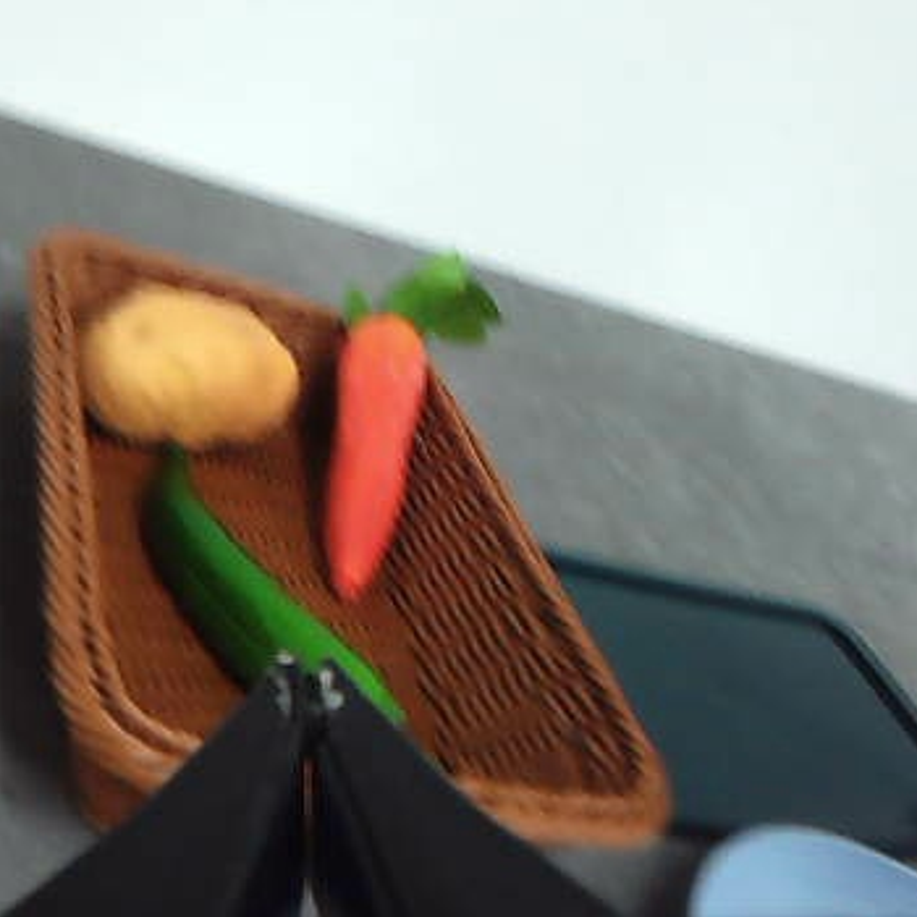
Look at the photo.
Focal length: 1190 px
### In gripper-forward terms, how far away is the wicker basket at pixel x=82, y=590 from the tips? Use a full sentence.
The approach-axis offset between the TCP and the wicker basket at pixel x=82, y=590 is 18 centimeters.

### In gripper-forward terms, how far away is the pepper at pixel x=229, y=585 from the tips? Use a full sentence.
The approach-axis offset between the TCP and the pepper at pixel x=229, y=585 is 24 centimeters.

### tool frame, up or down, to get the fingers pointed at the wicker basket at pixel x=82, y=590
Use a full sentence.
In the tool frame, pointing straight at the wicker basket at pixel x=82, y=590 requires the gripper to move down.

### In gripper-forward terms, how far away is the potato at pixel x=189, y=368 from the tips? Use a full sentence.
The approach-axis offset between the TCP and the potato at pixel x=189, y=368 is 33 centimeters.

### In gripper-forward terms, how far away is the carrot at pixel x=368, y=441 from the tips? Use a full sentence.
The approach-axis offset between the TCP and the carrot at pixel x=368, y=441 is 35 centimeters.

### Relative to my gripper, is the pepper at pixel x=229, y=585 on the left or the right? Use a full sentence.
To center on the pepper at pixel x=229, y=585, the arm must translate left.

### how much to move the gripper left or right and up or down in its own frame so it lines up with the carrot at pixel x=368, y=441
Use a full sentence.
The sideways and vertical offset from the gripper's axis to the carrot at pixel x=368, y=441 is 2 centimeters right and 9 centimeters down.

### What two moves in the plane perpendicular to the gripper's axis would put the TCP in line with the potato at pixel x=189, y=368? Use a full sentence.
Aligning the claw with the potato at pixel x=189, y=368 in the gripper's own frame takes 5 centimeters left and 6 centimeters down.

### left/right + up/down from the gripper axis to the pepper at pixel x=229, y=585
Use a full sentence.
The in-plane displacement from the gripper axis to the pepper at pixel x=229, y=585 amounts to 3 centimeters left and 11 centimeters down.

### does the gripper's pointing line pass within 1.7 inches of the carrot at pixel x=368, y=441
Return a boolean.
False

